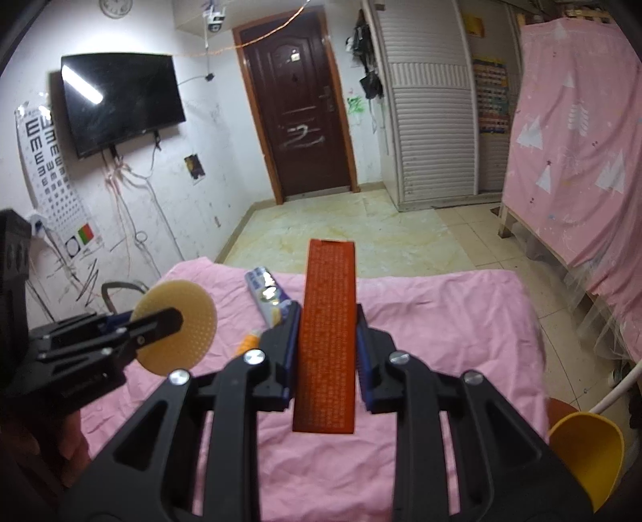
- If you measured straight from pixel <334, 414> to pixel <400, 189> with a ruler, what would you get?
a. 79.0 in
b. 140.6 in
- a
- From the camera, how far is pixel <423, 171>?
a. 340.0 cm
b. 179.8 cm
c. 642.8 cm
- b
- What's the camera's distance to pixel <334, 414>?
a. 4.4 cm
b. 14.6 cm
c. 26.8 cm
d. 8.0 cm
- d
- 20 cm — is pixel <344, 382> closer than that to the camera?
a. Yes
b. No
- a
